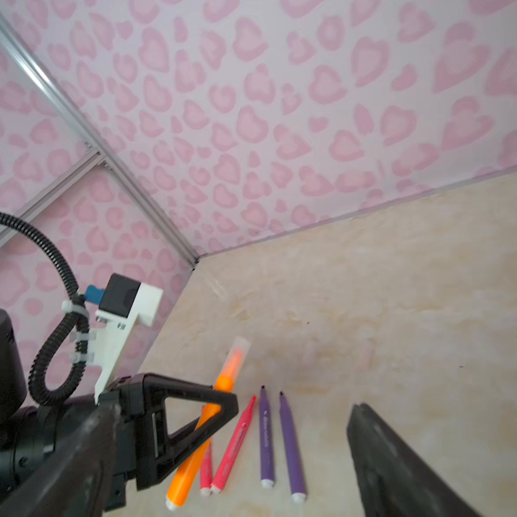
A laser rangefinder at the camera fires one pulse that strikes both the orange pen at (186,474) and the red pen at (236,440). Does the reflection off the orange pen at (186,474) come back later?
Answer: no
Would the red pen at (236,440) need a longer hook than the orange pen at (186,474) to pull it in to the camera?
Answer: yes
